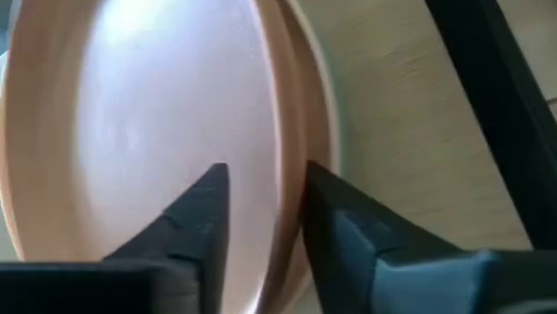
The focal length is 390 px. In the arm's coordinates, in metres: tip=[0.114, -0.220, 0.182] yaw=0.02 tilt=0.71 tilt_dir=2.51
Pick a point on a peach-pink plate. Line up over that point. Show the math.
Peach-pink plate: at (150, 93)
Where the gripper would land: (322, 166)
Error right in the picture ≈ -0.060 m
Error up in the picture ≈ 0.028 m
Picture right, in the arm's axes = (cos(yaw), sin(yaw)) = (cos(0.02), sin(0.02)) = (1.000, 0.020)
Picture up, in the arm's axes = (-sin(yaw), cos(yaw)) = (-0.020, 1.000)
Move = error right × picture right + error up × picture up = -0.060 × (1.000, 0.020) + 0.028 × (-0.020, 1.000) = (-0.061, 0.027) m
Goal = tip + move = (0.114, -0.220) + (-0.061, 0.027) = (0.053, -0.193) m
Distance to move = √((-0.061)² + 0.027²) = 0.067 m
Lined up before the move (within 0.02 m)? 0.067 ≥ 0.02, so no
